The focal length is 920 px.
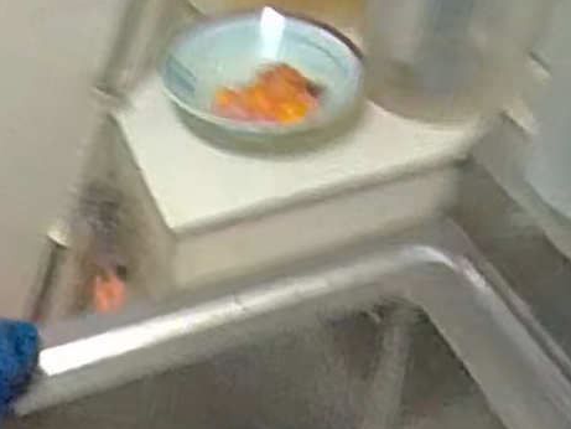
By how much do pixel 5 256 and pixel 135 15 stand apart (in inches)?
18.06

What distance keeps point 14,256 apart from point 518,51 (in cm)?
71.3

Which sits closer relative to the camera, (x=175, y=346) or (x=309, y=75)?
(x=175, y=346)

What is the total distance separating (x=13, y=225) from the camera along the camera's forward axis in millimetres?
1234

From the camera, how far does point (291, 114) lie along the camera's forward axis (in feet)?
2.91

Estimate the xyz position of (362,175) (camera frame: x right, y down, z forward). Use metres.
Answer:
(0.076, -0.039, 0.923)

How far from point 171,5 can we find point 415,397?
0.48 meters

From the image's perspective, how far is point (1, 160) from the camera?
1188 mm

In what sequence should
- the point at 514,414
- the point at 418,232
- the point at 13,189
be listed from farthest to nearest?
the point at 13,189 → the point at 418,232 → the point at 514,414

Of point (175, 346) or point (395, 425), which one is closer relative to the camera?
point (175, 346)

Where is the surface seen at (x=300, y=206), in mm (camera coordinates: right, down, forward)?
(14, -8, 907)

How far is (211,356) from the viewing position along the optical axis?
849mm

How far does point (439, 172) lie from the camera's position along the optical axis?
3.017ft

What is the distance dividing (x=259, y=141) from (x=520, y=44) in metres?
0.30

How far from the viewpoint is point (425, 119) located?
0.97 meters

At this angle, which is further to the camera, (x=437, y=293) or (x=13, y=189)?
(x=13, y=189)

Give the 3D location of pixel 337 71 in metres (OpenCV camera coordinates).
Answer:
(0.052, -0.144, 0.934)

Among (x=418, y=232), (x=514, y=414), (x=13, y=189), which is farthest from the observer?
(x=13, y=189)

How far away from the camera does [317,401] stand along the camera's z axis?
0.96 metres

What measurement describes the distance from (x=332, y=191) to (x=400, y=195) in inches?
2.62

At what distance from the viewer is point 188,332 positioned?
33.64 inches

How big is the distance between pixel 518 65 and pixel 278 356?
16.09 inches

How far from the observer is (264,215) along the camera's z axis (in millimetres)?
906
